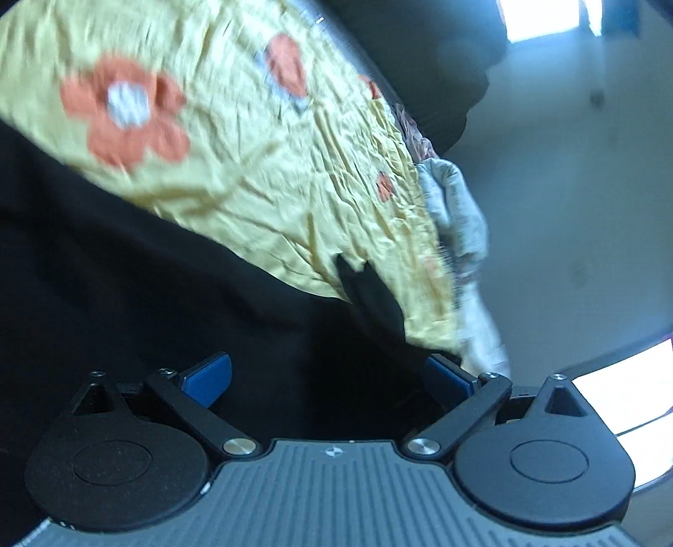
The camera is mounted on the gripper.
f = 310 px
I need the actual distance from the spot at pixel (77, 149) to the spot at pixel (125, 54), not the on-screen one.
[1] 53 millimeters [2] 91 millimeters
[2]
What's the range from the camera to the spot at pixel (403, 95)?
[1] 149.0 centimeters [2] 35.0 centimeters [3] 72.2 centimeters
[1]
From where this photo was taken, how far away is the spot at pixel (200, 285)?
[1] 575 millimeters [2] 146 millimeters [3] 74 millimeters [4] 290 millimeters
[2]
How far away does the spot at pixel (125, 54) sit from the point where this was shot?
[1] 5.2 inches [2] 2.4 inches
[1]
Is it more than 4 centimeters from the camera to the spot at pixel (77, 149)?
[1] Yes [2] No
[1]
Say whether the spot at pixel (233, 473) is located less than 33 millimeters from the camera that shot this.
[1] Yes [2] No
[2]
